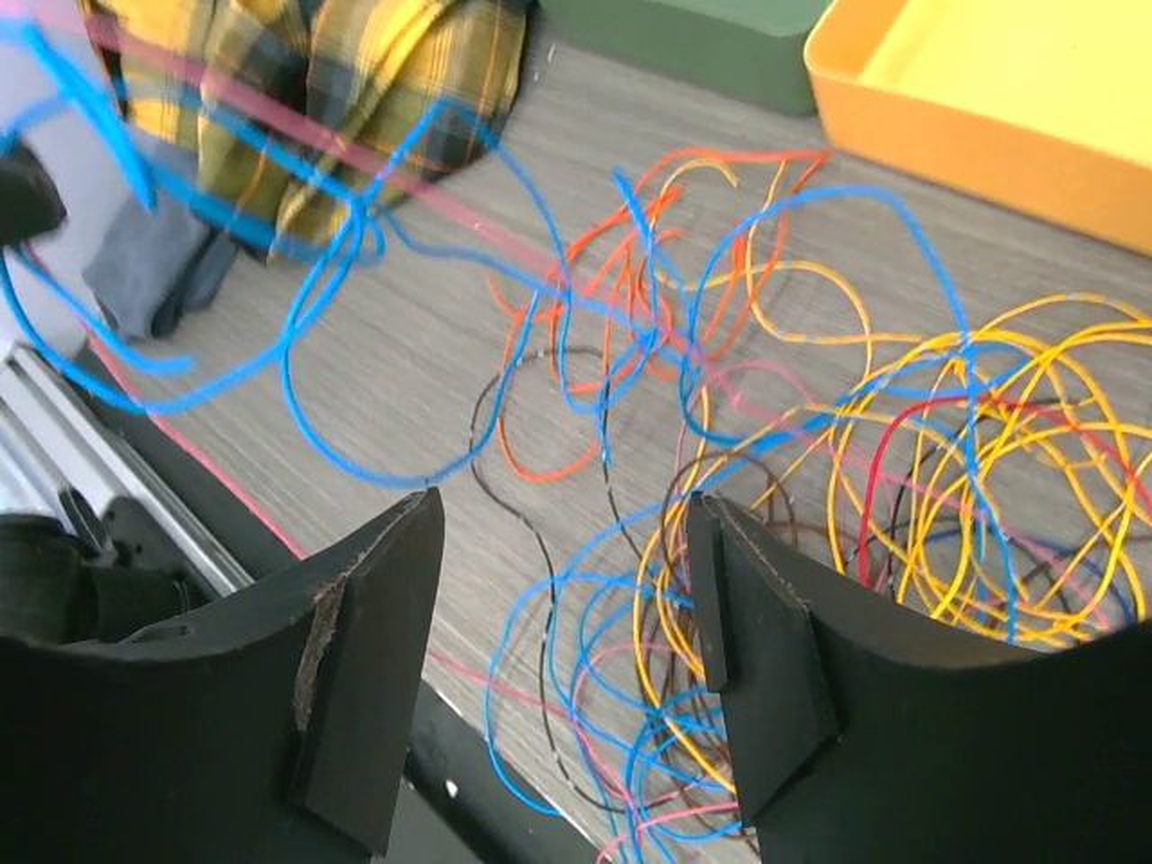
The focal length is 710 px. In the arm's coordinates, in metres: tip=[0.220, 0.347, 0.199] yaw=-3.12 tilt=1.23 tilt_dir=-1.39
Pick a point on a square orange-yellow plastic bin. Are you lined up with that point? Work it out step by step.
Square orange-yellow plastic bin: pixel (1026, 99)
Spot straight below the gripper: (738, 594)
Gap right in the image ≈ 0.141 m
Gap up in the image ≈ 0.204 m
Image right, in the arm's axes = (cos(yaw), sin(yaw)) = (cos(-3.12), sin(-3.12)) = (-1.000, -0.022)
Image up, in the arm's axes = (-sin(yaw), cos(yaw)) = (0.022, -1.000)
Move = gap right × image right + gap up × image up = 0.141 × (-1.000, -0.022) + 0.204 × (0.022, -1.000) = (-0.137, -0.207) m
Target = tip + move = (0.220, 0.347) + (-0.137, -0.207) = (0.083, 0.140) m
Distance to move = √((-0.137)² + (-0.207)²) = 0.248 m
Lined up (within 0.02 m)? 0.248 ≥ 0.02, so no
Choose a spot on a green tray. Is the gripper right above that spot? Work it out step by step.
Green tray: pixel (738, 49)
Spot straight below the gripper: (738, 594)
Gap right in the image ≈ 0.027 m
Gap up in the image ≈ 0.239 m
Image right, in the arm's axes = (cos(yaw), sin(yaw)) = (cos(-3.12), sin(-3.12)) = (-1.000, -0.022)
Image up, in the arm's axes = (-sin(yaw), cos(yaw)) = (0.022, -1.000)
Move = gap right × image right + gap up × image up = 0.027 × (-1.000, -0.022) + 0.239 × (0.022, -1.000) = (-0.022, -0.240) m
Target = tip + move = (0.220, 0.347) + (-0.022, -0.240) = (0.198, 0.107) m
Distance to move = √((-0.022)² + (-0.240)²) = 0.241 m
Lined up (within 0.02 m)? 0.241 ≥ 0.02, so no
